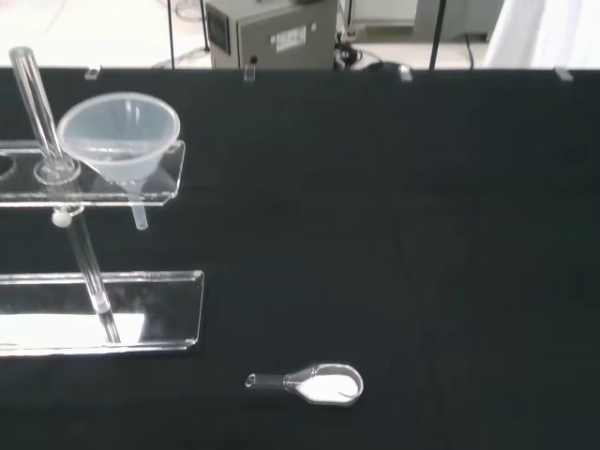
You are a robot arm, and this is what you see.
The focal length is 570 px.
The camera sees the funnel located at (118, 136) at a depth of 47 cm.
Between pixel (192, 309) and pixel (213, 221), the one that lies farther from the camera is pixel (213, 221).
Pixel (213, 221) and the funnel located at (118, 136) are 24 cm apart.
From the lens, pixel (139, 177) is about 45 cm away.
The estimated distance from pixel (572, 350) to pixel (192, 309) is 38 cm.
